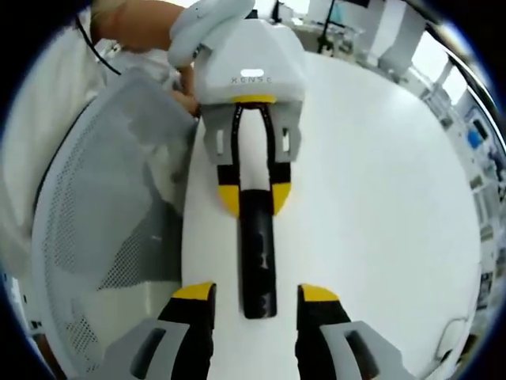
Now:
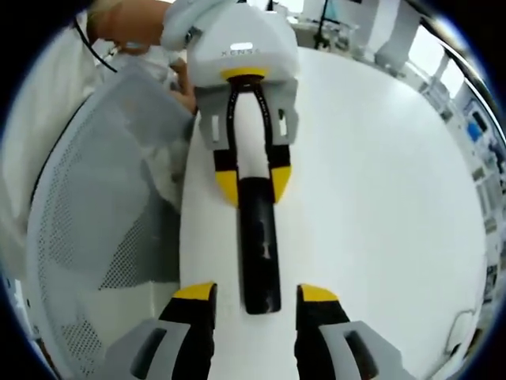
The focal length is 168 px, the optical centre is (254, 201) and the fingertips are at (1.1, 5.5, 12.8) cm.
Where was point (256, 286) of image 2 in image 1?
[254, 293]
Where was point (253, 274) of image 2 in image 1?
[251, 281]
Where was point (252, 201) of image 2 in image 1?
[252, 213]
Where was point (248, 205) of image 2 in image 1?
[248, 217]
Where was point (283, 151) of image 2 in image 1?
[284, 168]
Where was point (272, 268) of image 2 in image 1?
[270, 276]
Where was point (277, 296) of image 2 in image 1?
[274, 302]
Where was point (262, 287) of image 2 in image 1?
[259, 294]
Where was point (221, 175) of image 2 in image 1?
[224, 188]
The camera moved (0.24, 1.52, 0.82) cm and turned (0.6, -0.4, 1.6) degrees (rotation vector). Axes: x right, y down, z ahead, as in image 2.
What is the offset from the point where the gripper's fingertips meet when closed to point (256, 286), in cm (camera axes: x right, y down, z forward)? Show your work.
In image 1: (254, 293)
Lens distortion: too large to triangulate
Estimated depth ≈ 16.3 cm
Right of the camera ≈ 0.2 cm
Down from the camera ≈ 9.1 cm
Offset = (right, down, depth) − fingertips = (0.2, 9.1, 16.3) − (1.1, 5.5, 12.8) = (-0.9, 3.6, 3.5) cm
Would the fingertips close on that exact spot? no
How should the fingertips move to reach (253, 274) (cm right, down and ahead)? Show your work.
In image 1: (251, 281)
Lens distortion: small
Without the rotation = (251, 281) rotated by (-0.6, 0.4, -1.6) degrees = (254, 283)
Parallax in y = 283 − 274 = 9 px, too small to triangulate
Estimated depth ≈ 16.7 cm
Right of the camera ≈ -0.1 cm
Down from the camera ≈ 7.7 cm
Offset = (right, down, depth) − fingertips = (-0.1, 7.7, 16.7) − (1.1, 5.5, 12.8) = (-1.2, 2.2, 3.9) cm
Would the fingertips close on that exact spot? no
